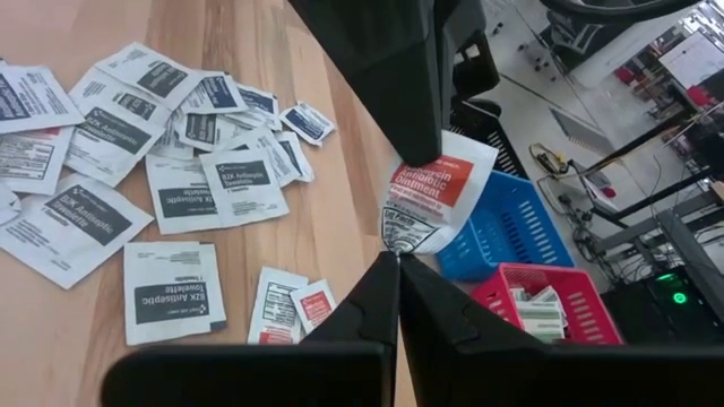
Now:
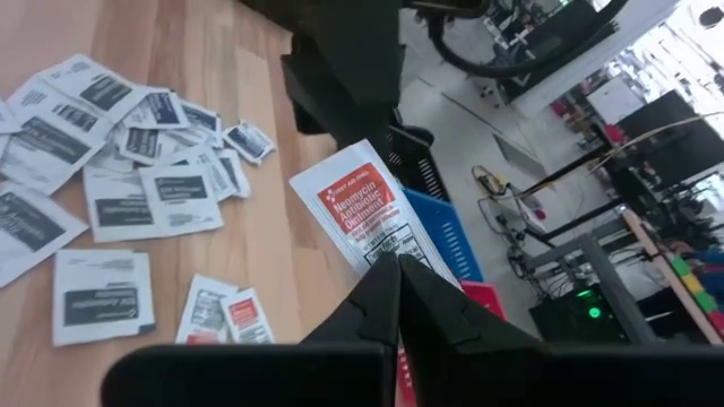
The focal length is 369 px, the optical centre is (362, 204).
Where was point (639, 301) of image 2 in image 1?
out of view
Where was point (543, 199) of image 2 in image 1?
[612, 176]
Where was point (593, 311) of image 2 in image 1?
[678, 296]
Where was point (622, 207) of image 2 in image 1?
[705, 180]
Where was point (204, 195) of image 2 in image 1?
[266, 180]
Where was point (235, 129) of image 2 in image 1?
[293, 110]
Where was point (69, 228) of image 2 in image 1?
[135, 221]
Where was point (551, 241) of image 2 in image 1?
[623, 220]
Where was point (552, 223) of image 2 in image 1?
[623, 201]
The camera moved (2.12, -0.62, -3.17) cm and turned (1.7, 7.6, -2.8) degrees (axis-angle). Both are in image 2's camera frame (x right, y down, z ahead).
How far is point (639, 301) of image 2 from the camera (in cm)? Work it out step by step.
Same point in image 1: out of view, so can't triangulate
Depth ~ 253.7 cm
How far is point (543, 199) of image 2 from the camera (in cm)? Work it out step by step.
Same point in image 1: (612, 176)
Lens distortion: small
Corrected for the turn = (612, 176) rotated by (-1.7, -7.6, 2.8) degrees = (547, 199)
Parallax in x = 547 - 543 = 4 px, too small to triangulate
Depth ~ 375.6 cm
